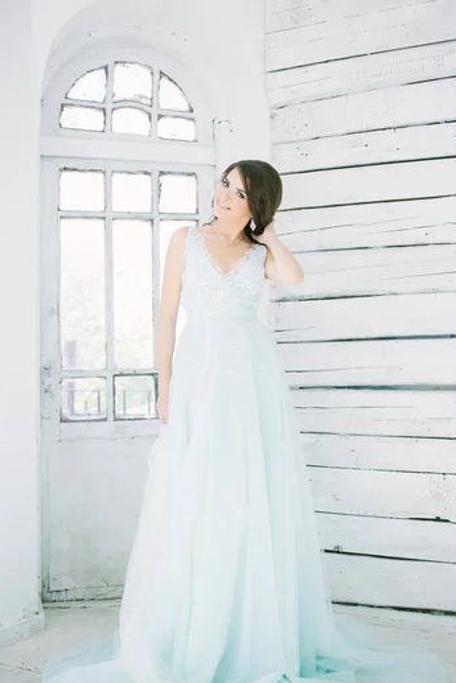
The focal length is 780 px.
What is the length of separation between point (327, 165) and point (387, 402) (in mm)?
1127

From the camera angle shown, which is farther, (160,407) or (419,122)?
(419,122)

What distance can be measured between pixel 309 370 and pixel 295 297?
35cm

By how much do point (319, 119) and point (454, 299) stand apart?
105 cm

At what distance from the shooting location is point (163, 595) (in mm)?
2632

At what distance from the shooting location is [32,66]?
331 cm

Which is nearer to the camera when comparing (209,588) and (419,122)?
(209,588)

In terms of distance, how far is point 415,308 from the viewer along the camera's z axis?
3444mm

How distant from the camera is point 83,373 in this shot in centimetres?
376

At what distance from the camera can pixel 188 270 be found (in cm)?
290

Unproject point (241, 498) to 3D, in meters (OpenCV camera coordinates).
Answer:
(0.05, 0.54, 2.67)

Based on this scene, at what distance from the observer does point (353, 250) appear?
3560 mm

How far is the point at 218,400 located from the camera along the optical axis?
277 centimetres

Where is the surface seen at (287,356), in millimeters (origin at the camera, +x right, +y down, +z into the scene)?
(280, 69, 3679)

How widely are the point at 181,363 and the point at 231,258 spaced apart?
450 millimetres

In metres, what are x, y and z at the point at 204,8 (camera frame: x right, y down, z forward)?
(-0.11, -1.56, 3.66)

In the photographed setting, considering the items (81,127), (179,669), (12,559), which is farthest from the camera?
(81,127)

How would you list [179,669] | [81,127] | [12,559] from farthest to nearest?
[81,127] → [12,559] → [179,669]

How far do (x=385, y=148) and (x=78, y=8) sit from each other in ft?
4.88

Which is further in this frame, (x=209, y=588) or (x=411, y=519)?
(x=411, y=519)

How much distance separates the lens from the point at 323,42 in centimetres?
364

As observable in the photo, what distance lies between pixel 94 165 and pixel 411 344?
1740 millimetres

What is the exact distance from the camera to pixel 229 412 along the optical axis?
2764 mm
